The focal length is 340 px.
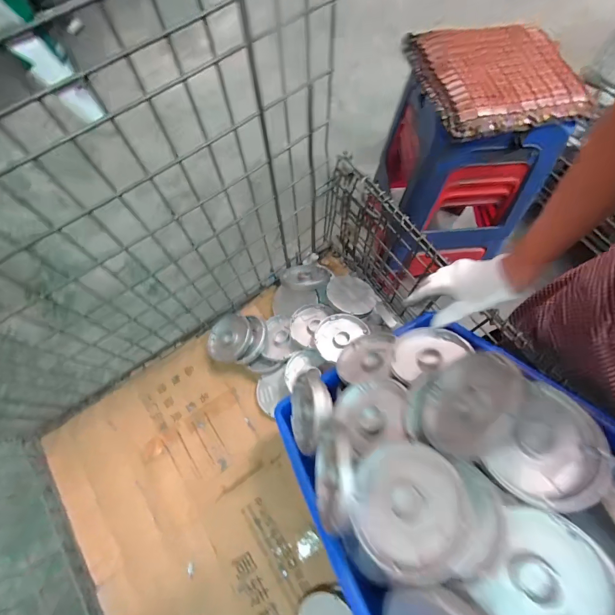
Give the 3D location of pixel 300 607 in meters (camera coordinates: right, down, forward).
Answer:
(-0.015, 0.640, 0.721)

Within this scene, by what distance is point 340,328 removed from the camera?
0.865 metres

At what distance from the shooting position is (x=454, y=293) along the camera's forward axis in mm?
462

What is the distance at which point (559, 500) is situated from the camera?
37.3 centimetres

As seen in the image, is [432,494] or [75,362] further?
[75,362]

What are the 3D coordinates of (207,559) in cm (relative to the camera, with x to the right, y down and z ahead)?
(-23.5, 59.3, 79.7)

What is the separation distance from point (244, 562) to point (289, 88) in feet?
3.222

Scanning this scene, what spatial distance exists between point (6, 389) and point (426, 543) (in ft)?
2.646

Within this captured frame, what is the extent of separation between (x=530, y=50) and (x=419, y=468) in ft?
2.735

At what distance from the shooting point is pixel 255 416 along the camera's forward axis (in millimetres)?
894

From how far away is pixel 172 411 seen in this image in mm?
921

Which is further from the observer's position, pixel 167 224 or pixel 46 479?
pixel 46 479

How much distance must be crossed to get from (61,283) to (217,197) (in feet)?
0.950

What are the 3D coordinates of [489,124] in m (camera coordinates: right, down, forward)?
(0.328, -0.329, 0.609)

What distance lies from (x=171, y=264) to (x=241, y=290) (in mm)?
272

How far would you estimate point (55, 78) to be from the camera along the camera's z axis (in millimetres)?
337

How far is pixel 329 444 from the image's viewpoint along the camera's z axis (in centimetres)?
53.7

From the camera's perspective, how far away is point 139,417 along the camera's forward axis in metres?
0.889

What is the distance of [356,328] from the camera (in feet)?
2.837

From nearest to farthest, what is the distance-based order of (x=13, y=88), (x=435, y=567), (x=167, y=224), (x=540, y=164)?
1. (x=13, y=88)
2. (x=435, y=567)
3. (x=167, y=224)
4. (x=540, y=164)

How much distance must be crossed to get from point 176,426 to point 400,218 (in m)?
0.773

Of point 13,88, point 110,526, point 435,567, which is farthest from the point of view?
point 110,526

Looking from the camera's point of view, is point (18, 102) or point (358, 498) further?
point (358, 498)
